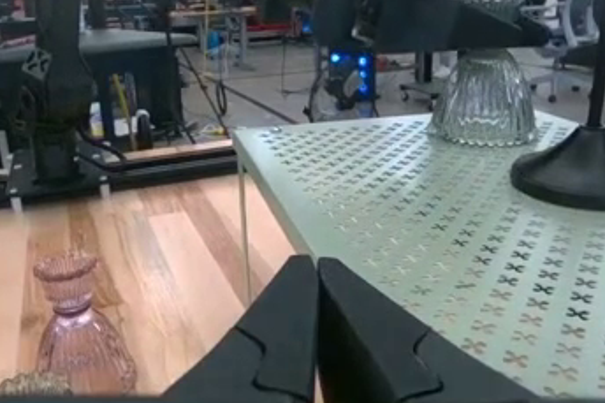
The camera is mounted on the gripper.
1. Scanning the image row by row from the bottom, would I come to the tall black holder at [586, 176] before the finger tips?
no
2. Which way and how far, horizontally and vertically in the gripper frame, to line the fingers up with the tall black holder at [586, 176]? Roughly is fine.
14 centimeters to the right / 3 centimeters down
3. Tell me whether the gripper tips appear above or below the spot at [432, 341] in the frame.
above
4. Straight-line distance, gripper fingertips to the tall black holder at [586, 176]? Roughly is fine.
21 centimeters
